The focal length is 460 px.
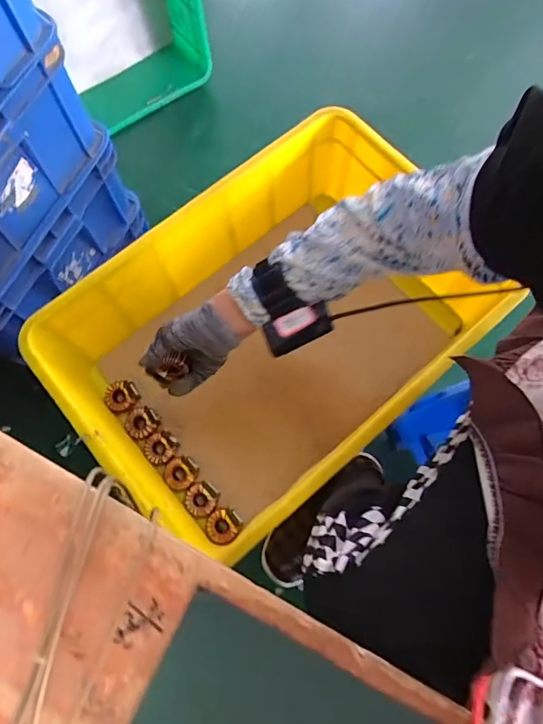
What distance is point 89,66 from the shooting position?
131.3 centimetres

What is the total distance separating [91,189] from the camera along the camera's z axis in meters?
0.804

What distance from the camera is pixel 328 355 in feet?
2.411

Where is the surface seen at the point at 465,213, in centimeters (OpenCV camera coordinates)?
(13.3, -10.2, 31.8)

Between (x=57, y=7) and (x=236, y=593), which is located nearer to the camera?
(x=236, y=593)

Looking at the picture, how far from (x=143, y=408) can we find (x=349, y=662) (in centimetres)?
54.4

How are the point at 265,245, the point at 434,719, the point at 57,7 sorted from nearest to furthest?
the point at 434,719, the point at 265,245, the point at 57,7

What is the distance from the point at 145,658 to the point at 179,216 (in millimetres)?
529

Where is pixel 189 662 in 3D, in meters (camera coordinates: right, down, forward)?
(-0.049, 0.179, 0.278)

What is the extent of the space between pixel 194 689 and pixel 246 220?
68.0 cm

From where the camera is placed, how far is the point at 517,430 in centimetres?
37.5

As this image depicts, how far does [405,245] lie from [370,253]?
3.4 centimetres

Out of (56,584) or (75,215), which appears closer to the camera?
(56,584)

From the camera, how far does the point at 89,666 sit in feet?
0.903

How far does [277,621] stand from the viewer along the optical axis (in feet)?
0.932

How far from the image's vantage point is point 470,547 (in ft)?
1.784

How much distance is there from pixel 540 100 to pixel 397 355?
0.489 m

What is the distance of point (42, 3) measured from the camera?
1.161 metres

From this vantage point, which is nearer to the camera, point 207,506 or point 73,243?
point 207,506

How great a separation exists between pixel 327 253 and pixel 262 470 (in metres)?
0.459

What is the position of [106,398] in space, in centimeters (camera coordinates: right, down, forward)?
(-27.1, 6.0, 76.2)

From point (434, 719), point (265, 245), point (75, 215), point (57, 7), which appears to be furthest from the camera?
point (57, 7)

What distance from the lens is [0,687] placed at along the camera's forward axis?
274 mm
